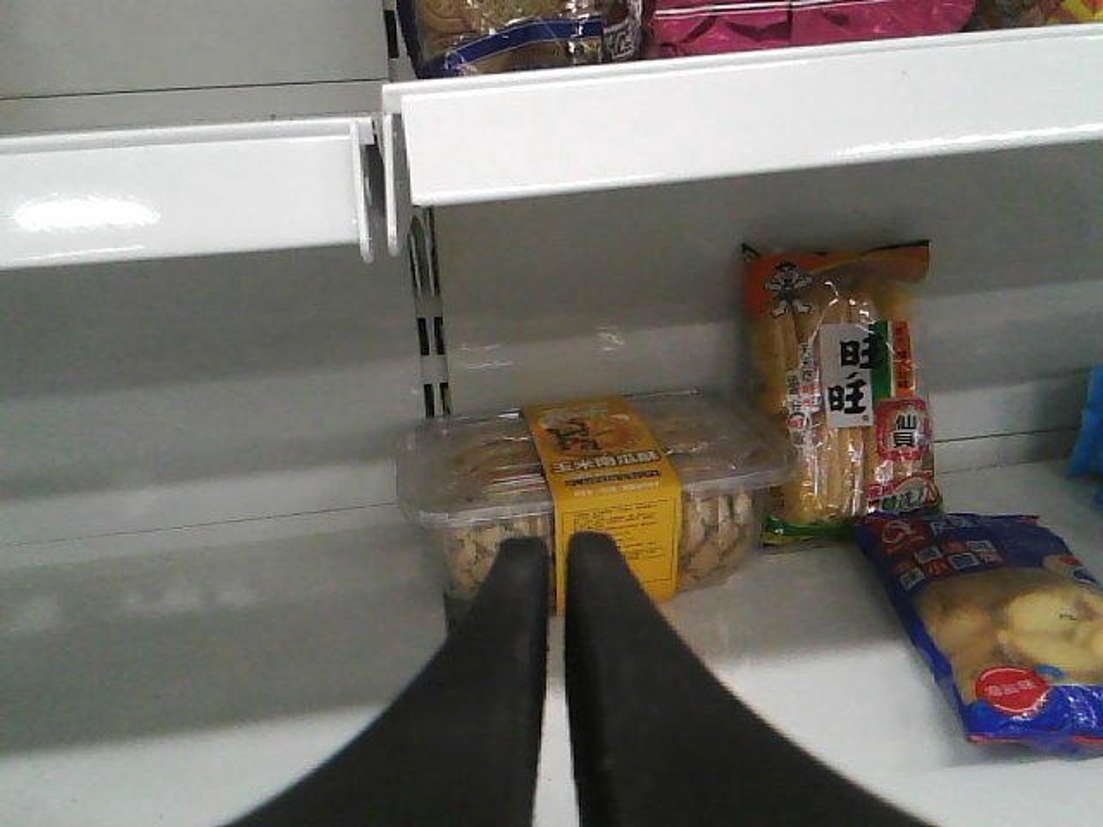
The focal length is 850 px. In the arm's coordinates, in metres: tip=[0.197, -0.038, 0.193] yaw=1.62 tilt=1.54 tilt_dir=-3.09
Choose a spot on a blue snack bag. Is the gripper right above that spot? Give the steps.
Blue snack bag: at (997, 603)
Spot straight below the gripper: below the picture
Error right in the picture ≈ 0.222 m
Error up in the picture ≈ 0.265 m
Picture right, in the arm's axes = (cos(yaw), sin(yaw)) = (cos(1.62), sin(1.62)) = (-0.049, 0.999)
Picture up, in the arm's axes = (-sin(yaw), cos(yaw)) = (-0.999, -0.049)
Move = error right · picture right + error up · picture up = 0.222 · (-0.049, 0.999) + 0.265 · (-0.999, -0.049) = (-0.276, 0.209) m
Goal = tip + move = (0.197, -0.038) + (-0.276, 0.209) = (-0.079, 0.171) m
Length of the move = √((-0.276)² + 0.209²) = 0.346 m
Lined up (within 0.02 m)? 0.346 ≥ 0.02, so no
